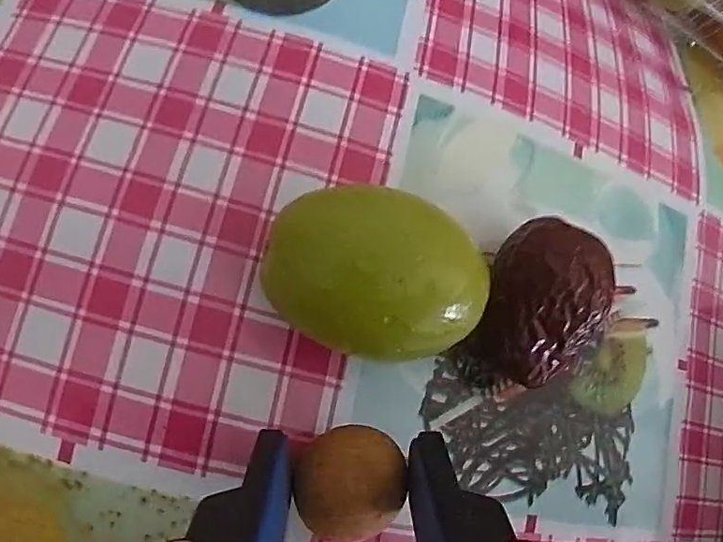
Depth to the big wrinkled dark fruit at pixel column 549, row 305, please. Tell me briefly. Depth: 5.3 in.
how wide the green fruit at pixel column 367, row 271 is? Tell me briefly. Just about 1.9 in.
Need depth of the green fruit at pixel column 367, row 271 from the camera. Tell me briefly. About 4.5 in from the camera.
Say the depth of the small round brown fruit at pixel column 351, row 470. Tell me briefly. 4.6 in from the camera.
